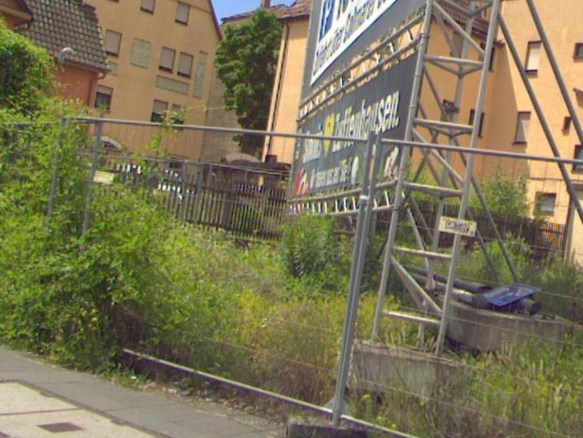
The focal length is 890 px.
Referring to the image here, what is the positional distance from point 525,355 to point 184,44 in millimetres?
52215

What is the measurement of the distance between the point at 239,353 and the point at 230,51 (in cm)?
4567

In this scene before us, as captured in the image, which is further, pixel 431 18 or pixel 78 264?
pixel 78 264

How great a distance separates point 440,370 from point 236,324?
5.41 ft

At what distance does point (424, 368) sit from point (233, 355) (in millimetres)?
1510

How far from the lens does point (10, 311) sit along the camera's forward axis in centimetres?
833

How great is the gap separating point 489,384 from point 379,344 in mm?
921

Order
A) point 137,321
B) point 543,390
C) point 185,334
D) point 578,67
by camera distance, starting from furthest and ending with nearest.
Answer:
point 578,67 → point 185,334 → point 137,321 → point 543,390

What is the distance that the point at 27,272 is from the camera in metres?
8.21

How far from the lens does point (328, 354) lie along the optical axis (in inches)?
274

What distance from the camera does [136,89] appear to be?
55.1 meters

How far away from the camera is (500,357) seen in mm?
5862

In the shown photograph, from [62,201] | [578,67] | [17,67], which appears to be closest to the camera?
[62,201]

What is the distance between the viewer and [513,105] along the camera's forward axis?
40.3m

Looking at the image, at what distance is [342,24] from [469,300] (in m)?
4.17

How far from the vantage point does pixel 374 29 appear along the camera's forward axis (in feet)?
29.9

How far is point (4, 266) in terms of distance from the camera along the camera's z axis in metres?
8.84

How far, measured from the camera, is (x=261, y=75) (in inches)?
1971

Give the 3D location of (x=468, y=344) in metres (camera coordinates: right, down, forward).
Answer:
(1.52, 1.04, 7.43)

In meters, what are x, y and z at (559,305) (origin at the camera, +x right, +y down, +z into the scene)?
(2.76, 0.86, 8.81)

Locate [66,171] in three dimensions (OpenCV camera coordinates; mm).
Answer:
(-1897, -396, 8079)

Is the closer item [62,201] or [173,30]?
[62,201]

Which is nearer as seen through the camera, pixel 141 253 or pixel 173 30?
pixel 141 253
